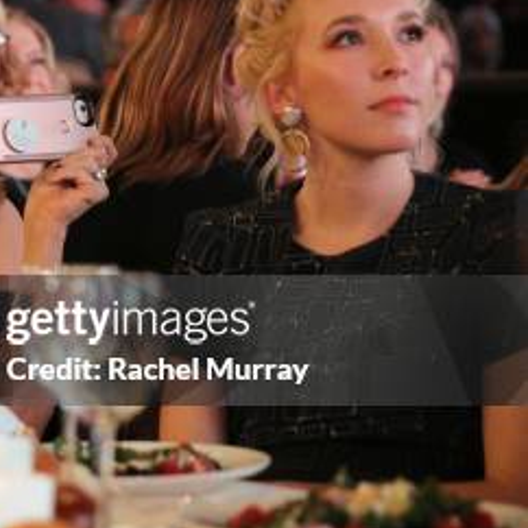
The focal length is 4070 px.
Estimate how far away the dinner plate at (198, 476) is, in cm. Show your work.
Endpoints: (114, 467), (268, 467)
True size ~ 14.9 cm
Size in pixels = 268 - 114 = 154 px
Distance from the camera = focal length * true size / size in pixels = 4070 * 14.9 / 154 = 393.8 cm
